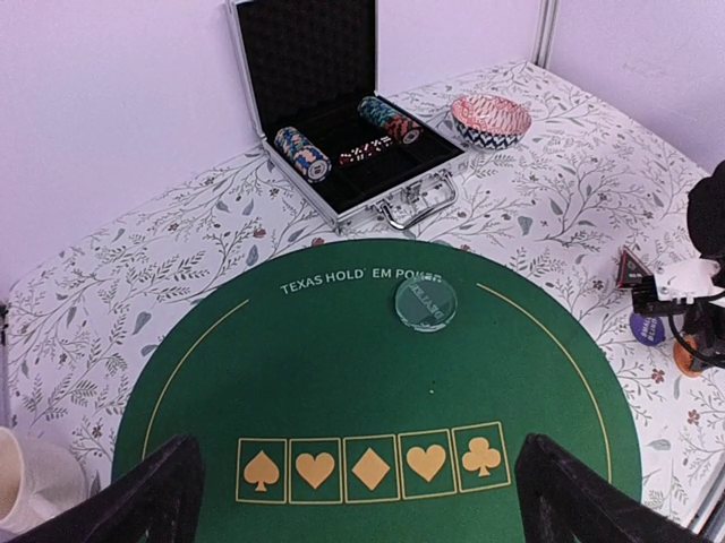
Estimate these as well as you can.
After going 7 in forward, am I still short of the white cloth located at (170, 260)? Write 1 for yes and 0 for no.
1
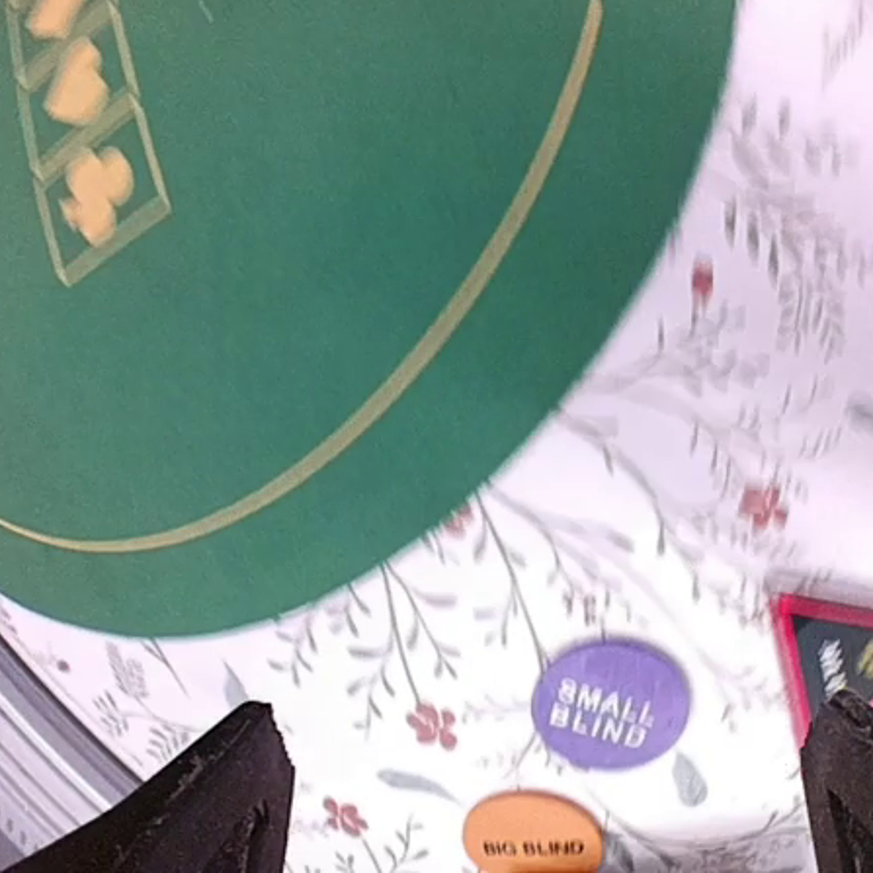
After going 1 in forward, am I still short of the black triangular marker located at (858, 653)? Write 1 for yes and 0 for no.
1
